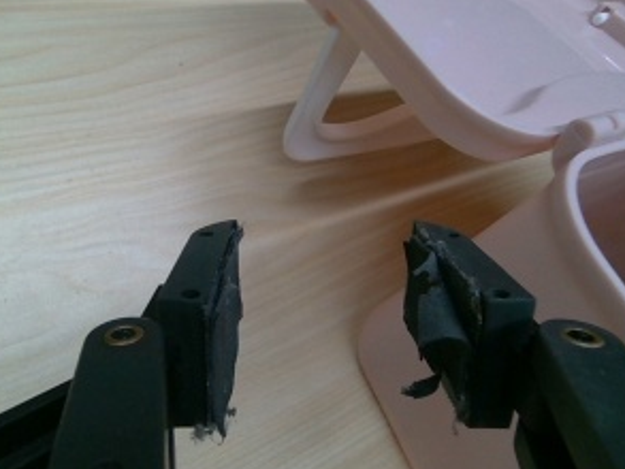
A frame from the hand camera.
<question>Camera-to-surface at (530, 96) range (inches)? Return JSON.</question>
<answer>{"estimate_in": 7.3}</answer>
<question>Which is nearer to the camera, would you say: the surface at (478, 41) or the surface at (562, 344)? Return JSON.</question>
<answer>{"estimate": "surface at (562, 344)"}</answer>
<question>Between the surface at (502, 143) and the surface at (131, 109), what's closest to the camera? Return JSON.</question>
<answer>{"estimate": "surface at (502, 143)"}</answer>
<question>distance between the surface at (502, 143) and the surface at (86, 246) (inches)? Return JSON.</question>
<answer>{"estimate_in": 6.4}</answer>
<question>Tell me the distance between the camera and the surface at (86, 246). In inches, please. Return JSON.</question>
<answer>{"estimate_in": 7.5}</answer>
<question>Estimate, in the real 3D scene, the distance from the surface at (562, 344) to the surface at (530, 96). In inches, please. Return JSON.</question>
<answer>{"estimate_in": 5.6}</answer>
